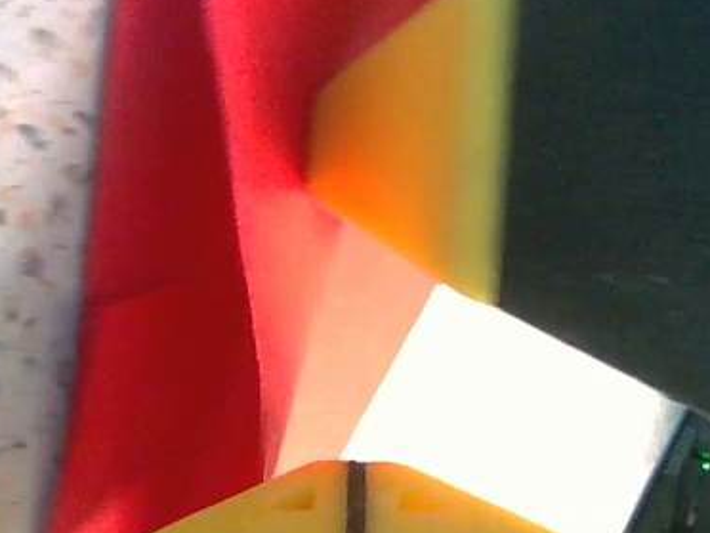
Looking at this photo, is pixel (455, 159) or pixel (256, 383) farther from where the picture was taken?
Pixel (256, 383), I'd say.

Looking at this photo, is pixel (571, 62) or pixel (317, 455) farther from where the picture was taken?
Pixel (317, 455), I'd say.

Looking at this photo, is pixel (105, 384) or pixel (647, 331) farther from where the picture was taken?
Pixel (105, 384), I'd say.

Give me the depth of pixel (443, 98). No need to be exact.
78 mm, roughly.

